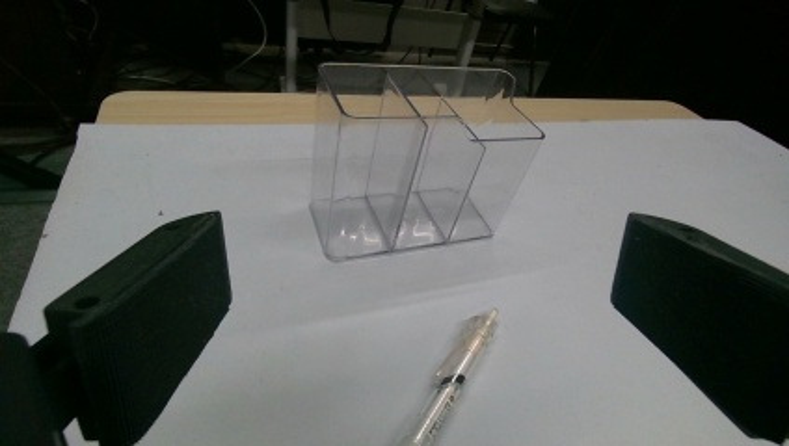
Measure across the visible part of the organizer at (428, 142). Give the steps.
True size ≈ 11.4 cm
Opposite edges: (425, 245), (431, 67)
Size in the image = sqrt((431 - 425)^2 + (245 - 67)^2) = 178 px
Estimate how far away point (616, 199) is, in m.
0.368
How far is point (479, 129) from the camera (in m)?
0.280
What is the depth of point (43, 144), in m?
1.153
